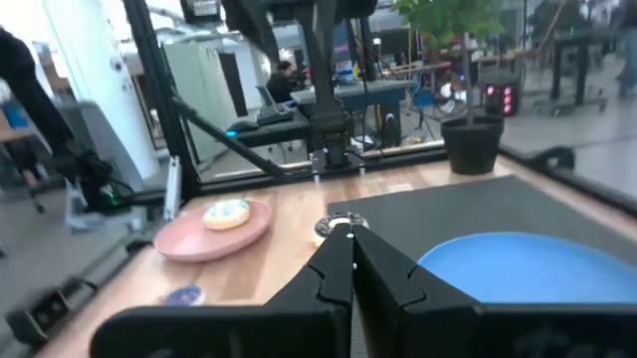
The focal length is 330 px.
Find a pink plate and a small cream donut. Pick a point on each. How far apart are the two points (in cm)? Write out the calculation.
Pink plate: at (186, 243), depth ≈ 54.7 cm
Small cream donut: at (226, 215), depth ≈ 53.8 cm
Difference in the image plane ≈ 8.5 cm
Depth difference = 54.7 - 53.8 = 0.9 cm
Distance = sqrt(difference in the image plane^2 + depth difference^2) = sqrt(8.5^2 + 0.9^2) = 8.5 cm
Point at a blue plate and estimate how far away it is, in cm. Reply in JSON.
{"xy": [510, 268], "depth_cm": 34.7}
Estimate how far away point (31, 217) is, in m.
3.164
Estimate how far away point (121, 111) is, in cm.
348.4
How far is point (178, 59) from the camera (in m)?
3.227
